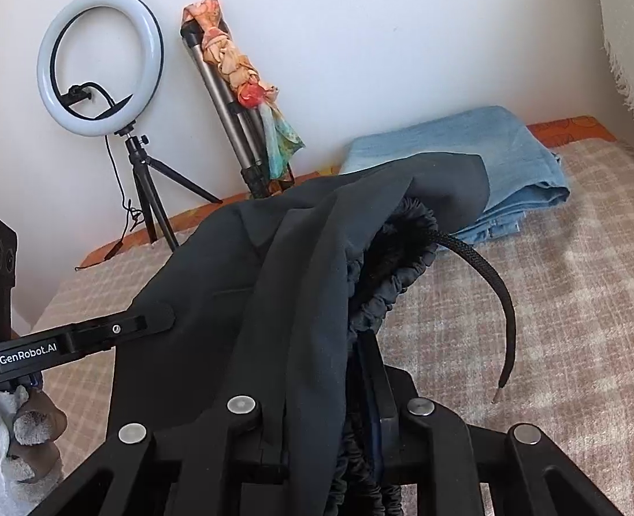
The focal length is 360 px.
closest between pixel (493, 243) and pixel (100, 89) ... Pixel (493, 243)
pixel (563, 120) distance from lens ... 412 mm
measured depth of pixel (493, 196) ... 278 mm
camera depth of pixel (169, 28) ... 427 mm
lens-to-pixel (434, 36) distance ... 388 mm
measured distance pixel (563, 120) to pixel (566, 449) ... 467 mm
camera range to pixel (566, 449) ... 156 mm
3D dist pixel (434, 36) to pixel (100, 89) ... 521 mm
